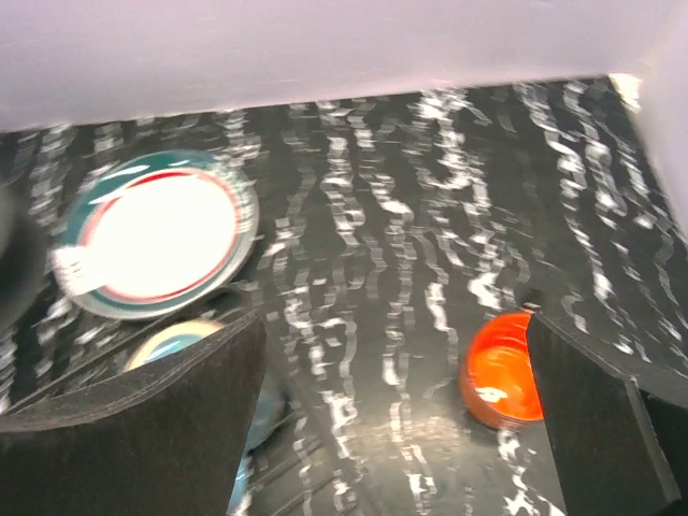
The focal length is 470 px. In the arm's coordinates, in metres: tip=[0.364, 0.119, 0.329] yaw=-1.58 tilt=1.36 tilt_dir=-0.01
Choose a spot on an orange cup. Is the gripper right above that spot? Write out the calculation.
Orange cup: at (499, 392)
Going straight down, the gripper lands at: (396, 439)
Offset right in the picture ≈ 0.088 m
Offset up in the picture ≈ 0.030 m
Picture right, in the arm's axes = (cos(yaw), sin(yaw)) = (cos(-1.58), sin(-1.58)) = (-0.009, -1.000)
Picture up, in the arm's axes = (-sin(yaw), cos(yaw)) = (1.000, -0.009)
Move = offset right × picture right + offset up × picture up = 0.088 × (-0.009, -1.000) + 0.030 × (1.000, -0.009) = (0.029, -0.088) m
Goal = tip + move = (0.364, 0.119) + (0.029, -0.088) = (0.393, 0.031) m
Length of the move = √(0.029² + (-0.088)²) = 0.093 m
Lined up (within 0.02 m)? 0.093 ≥ 0.02, so no
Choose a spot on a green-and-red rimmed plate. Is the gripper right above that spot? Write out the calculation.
Green-and-red rimmed plate: at (160, 230)
Going straight down, the gripper lands at: (396, 439)
Offset right in the picture ≈ -0.254 m
Offset up in the picture ≈ 0.213 m
Picture right, in the arm's axes = (cos(yaw), sin(yaw)) = (cos(-1.58), sin(-1.58)) = (-0.009, -1.000)
Picture up, in the arm's axes = (-sin(yaw), cos(yaw)) = (1.000, -0.009)
Move = offset right × picture right + offset up × picture up = -0.254 × (-0.009, -1.000) + 0.213 × (1.000, -0.009) = (0.215, 0.252) m
Goal = tip + move = (0.364, 0.119) + (0.215, 0.252) = (0.579, 0.371) m
Length of the move = √(0.215² + 0.252²) = 0.331 m
Lined up (within 0.02 m)? 0.331 ≥ 0.02, so no
